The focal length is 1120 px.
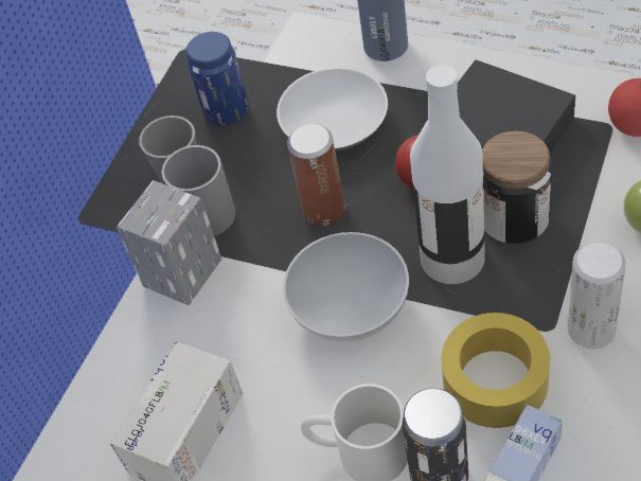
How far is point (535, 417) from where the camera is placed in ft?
3.742

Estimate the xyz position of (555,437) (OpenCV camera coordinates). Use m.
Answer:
(0.240, 0.201, 1.137)

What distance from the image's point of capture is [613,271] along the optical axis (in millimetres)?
1126

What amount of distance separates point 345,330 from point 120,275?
2.581 feet

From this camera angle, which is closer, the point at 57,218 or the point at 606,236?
the point at 606,236

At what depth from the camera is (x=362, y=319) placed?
1286mm

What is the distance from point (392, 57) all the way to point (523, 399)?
57.2cm

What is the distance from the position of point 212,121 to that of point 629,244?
22.24 inches

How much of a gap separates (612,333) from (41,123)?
2.907 feet

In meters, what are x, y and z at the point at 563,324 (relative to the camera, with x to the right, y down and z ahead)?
(0.272, 0.095, 1.252)

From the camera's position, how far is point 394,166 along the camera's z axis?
142.3cm

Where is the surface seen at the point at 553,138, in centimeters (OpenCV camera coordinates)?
(29.0, -12.7, 138.9)

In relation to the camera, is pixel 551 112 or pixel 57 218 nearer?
pixel 551 112

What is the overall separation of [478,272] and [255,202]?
30.0cm

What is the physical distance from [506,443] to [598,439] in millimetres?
107

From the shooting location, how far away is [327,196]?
133.4 centimetres

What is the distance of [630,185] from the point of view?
135.7 centimetres

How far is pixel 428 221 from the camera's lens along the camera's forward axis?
4.016 ft

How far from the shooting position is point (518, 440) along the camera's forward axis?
44.42 inches

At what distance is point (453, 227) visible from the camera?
1.217 m
